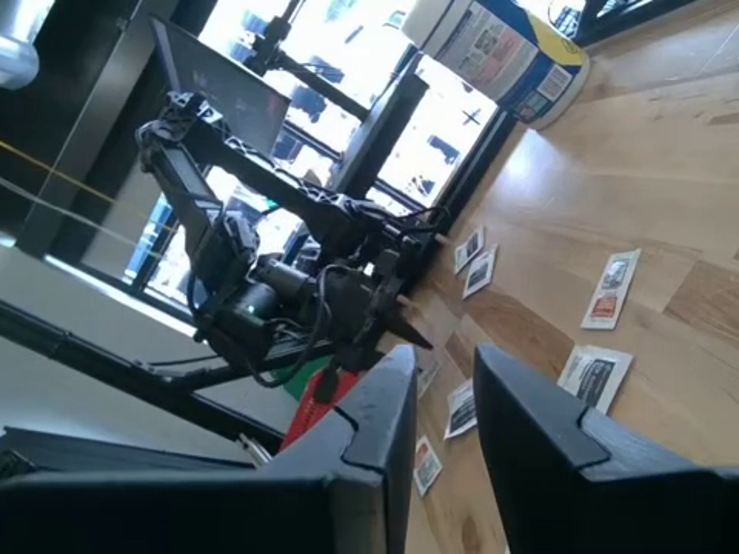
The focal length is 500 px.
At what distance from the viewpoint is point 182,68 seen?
42.47 inches

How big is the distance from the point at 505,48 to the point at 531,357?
1.139 ft

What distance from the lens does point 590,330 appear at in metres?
0.335

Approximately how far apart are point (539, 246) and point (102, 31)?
8.639 feet

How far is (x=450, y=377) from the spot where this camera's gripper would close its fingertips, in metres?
0.393

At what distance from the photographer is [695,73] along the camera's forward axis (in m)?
0.374

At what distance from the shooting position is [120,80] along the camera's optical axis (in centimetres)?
245.0

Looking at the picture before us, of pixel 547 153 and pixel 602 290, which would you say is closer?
pixel 602 290

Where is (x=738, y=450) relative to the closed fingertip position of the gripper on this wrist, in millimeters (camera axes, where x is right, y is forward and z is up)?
(142, 97, -56)

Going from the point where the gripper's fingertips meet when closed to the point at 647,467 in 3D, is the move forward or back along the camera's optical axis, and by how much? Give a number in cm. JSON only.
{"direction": "back", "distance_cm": 5.2}

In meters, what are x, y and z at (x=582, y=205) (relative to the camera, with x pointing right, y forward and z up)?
(0.187, 0.428, 0.063)

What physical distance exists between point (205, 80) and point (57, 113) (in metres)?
1.818

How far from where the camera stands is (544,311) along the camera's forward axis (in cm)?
39.9

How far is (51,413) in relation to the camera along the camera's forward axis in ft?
7.740

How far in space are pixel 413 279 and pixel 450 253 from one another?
9.6cm

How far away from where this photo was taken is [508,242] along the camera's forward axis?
52.8 cm

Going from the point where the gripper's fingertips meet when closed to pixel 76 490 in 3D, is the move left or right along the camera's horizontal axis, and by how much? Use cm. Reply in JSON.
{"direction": "left", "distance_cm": 3.9}

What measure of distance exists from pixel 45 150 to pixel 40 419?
1.266m

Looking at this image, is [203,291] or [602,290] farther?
[203,291]

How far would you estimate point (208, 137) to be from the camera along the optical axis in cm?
68.5

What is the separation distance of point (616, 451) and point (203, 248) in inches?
20.33

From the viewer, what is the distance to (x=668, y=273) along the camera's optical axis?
0.966 ft

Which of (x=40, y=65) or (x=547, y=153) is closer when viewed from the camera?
(x=547, y=153)

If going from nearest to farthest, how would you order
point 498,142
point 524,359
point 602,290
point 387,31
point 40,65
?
point 602,290 → point 524,359 → point 498,142 → point 40,65 → point 387,31

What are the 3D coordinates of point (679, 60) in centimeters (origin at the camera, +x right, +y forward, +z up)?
(26.1, 40.3, 18.2)

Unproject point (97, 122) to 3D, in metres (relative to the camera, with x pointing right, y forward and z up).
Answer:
(-1.298, 2.490, 0.743)

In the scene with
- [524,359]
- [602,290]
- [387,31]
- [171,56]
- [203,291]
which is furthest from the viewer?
[387,31]
